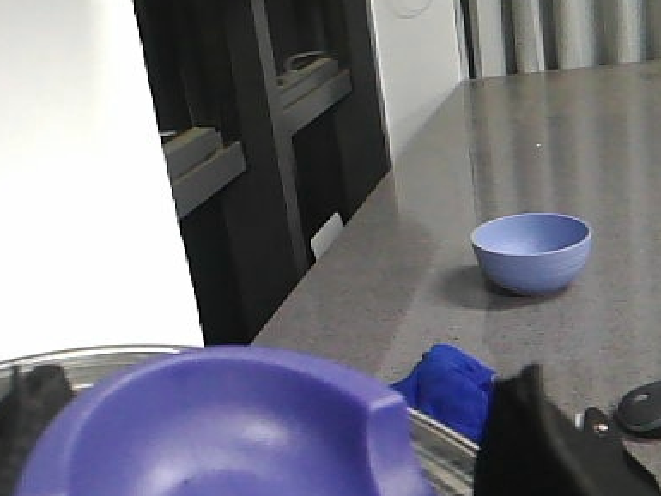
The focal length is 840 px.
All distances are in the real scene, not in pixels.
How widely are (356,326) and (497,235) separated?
8.60 inches

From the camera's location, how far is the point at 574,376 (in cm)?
87.6

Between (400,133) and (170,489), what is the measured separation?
8.051 ft

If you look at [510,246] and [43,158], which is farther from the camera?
[510,246]

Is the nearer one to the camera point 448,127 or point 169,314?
point 169,314

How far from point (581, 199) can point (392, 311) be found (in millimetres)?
453

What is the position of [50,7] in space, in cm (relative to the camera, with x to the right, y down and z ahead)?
(-23.3, -20.0, 68.2)

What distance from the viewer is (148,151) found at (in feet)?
2.721

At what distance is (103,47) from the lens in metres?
0.757

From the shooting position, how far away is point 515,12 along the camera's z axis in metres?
2.360

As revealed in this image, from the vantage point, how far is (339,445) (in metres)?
0.100

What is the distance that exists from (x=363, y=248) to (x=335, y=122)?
126.3cm

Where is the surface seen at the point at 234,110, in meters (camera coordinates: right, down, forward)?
(-0.199, -0.285, 1.723)

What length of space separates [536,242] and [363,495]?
1.025 meters

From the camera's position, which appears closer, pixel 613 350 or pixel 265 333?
pixel 613 350

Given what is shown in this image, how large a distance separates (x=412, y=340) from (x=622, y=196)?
1.730 feet

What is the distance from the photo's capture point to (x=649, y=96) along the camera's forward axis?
190.3 cm

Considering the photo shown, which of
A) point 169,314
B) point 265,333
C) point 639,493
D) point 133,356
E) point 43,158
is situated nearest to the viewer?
point 639,493

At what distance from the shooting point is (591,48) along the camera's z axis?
2.353 m

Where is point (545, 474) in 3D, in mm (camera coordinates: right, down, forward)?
(22, 23, 91)

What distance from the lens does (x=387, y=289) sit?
113.5cm

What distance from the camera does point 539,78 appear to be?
229.9cm

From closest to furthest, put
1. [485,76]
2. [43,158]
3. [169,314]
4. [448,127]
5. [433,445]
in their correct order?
1. [433,445]
2. [43,158]
3. [169,314]
4. [448,127]
5. [485,76]
